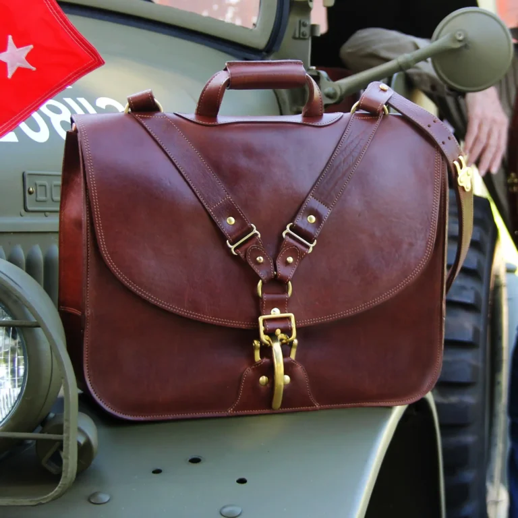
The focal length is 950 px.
Operator: Ignore everything else; how wide is the brown leather briefcase at (258,253) (centimetres)? A rough figure will do.
Robot: approximately 44 centimetres
Operator: Give me the range from the camera to the leather flap at (271,199). Measure in centimetres. A rough figure will do.
Robot: approximately 102 centimetres
Operator: What's the span of the leather flap at (271,199) along its longest direction (centimetres)? A rough figure will do.
Robot: approximately 37 centimetres
Operator: Checking: how far is the leather shoulder strap at (447,150) from my camera right now (centimetres)? A rough figure will do.
Robot: approximately 108 centimetres
